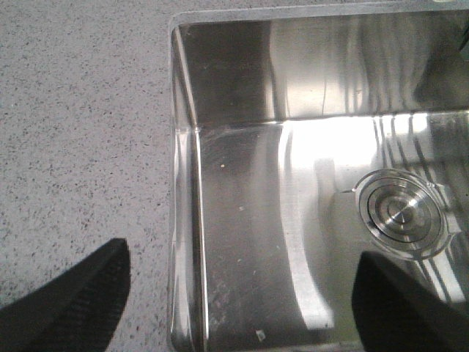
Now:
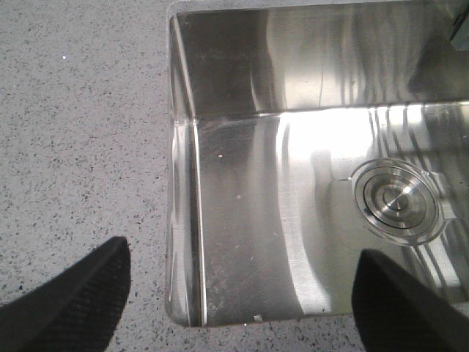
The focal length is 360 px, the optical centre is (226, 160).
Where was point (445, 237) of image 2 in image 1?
[450, 251]
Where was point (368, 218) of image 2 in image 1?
[372, 231]
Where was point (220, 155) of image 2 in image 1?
[222, 165]
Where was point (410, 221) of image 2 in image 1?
[415, 234]
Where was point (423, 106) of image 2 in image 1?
[428, 115]
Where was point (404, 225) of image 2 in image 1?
[408, 239]
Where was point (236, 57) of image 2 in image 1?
[239, 67]
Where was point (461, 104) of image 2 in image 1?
[467, 113]
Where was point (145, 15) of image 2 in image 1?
[146, 28]
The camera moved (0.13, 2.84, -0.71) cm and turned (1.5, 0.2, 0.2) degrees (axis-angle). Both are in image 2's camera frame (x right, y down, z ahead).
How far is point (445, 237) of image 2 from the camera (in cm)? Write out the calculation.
Match in image 1: (450, 251)
Lens distortion: small
With the camera's turn undone = (450, 251) rotated by (-1.5, -0.2, -0.2) degrees = (450, 260)
Disparity in y = 260 - 237 = 23 px
Pixels from centre = 260 - 160 = 100 px
Depth = (focal length × move down - pixels from centre × move ahead) / disparity = (360 × 2.84 - 100 × (-0.71)) / 23 = (1022.4 - (-71)) / 23 = 1093.4 / 23 = 47.5 cm
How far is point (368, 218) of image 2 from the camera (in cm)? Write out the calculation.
Match in image 1: (372, 231)
Lens distortion: small
With the camera's turn undone = (372, 231) rotated by (-1.5, -0.2, -0.2) degrees = (372, 240)
Disparity in y = 240 - 218 = 22 px
Pixels from centre = 240 - 160 = 80 px
Depth = (focal length × move down - pixels from centre × move ahead) / disparity = (360 × 2.84 - 80 × (-0.71)) / 22 = (1022.4 - (-56.8)) / 22 = 1079.2 / 22 = 49.1 cm
